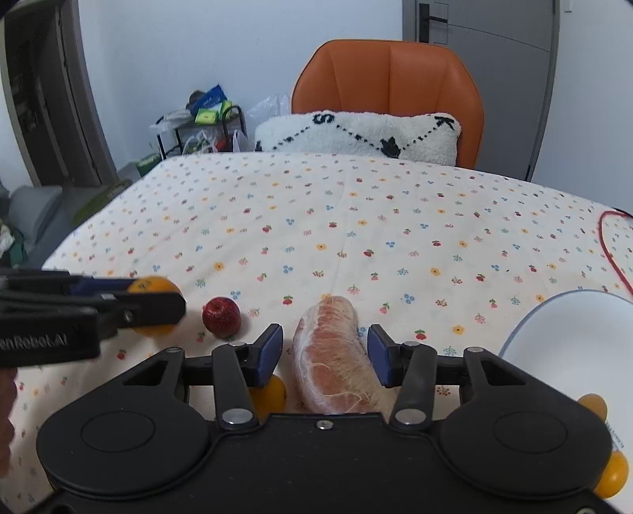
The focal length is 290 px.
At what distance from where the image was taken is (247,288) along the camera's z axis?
20.5cm

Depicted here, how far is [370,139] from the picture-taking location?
626mm

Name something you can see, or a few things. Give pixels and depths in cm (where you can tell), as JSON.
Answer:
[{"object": "flowered tablecloth", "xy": [356, 222], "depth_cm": 25.8}, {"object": "peeled pomelo segment", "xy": [332, 356], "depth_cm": 14.5}, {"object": "white bowl", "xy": [574, 340]}, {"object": "small red apple", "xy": [222, 317], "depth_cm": 16.7}]

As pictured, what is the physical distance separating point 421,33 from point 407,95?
963 mm

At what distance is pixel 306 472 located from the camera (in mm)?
42

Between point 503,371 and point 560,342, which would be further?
point 560,342

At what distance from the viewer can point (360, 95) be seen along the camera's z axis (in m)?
0.680

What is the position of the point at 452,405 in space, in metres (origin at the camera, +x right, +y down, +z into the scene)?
(0.067, 0.076, 0.132)

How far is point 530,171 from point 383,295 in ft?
6.176

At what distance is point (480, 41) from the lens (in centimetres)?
107.6

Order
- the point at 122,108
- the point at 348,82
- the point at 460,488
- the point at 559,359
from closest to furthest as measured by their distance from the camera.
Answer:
1. the point at 460,488
2. the point at 559,359
3. the point at 348,82
4. the point at 122,108

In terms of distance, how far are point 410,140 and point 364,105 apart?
6.92 inches

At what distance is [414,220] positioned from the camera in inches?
10.21

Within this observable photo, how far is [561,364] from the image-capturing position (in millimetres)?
127

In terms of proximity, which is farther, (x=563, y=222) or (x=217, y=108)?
(x=217, y=108)

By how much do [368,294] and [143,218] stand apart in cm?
26.3

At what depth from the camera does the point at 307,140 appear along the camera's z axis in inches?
24.30

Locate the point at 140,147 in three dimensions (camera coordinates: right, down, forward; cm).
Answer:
(-165.2, -101.4, 211.5)
